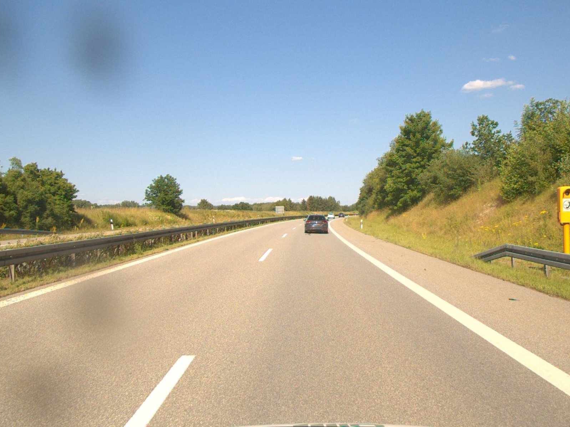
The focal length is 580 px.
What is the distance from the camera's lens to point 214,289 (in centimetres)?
1147

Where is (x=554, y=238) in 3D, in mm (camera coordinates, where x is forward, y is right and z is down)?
(21368, 10194, 904)

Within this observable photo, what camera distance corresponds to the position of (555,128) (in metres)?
30.1

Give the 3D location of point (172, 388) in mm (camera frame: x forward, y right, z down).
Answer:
(5070, -976, 1454)

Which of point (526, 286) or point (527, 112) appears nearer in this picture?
point (526, 286)

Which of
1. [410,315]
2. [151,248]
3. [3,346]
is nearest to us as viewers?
[3,346]

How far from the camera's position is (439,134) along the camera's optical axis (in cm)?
6298

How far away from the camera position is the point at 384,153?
3022 inches

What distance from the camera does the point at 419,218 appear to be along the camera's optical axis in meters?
48.8

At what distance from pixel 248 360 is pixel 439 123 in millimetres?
62625

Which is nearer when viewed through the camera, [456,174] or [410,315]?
[410,315]

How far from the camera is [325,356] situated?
6.10 metres

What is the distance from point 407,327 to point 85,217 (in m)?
60.3

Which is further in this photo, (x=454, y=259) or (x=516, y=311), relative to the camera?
(x=454, y=259)

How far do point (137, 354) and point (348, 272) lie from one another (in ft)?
29.9

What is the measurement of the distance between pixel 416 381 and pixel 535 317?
4.08 m

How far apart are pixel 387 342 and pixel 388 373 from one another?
1373 mm

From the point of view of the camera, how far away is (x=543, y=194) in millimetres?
28545

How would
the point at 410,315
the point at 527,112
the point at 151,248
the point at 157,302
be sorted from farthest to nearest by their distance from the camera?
the point at 527,112, the point at 151,248, the point at 157,302, the point at 410,315

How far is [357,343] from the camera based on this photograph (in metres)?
6.79

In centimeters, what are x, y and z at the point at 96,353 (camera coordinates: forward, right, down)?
(636, -205, 146)

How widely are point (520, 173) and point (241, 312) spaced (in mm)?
25776

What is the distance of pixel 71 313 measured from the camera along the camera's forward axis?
8846mm
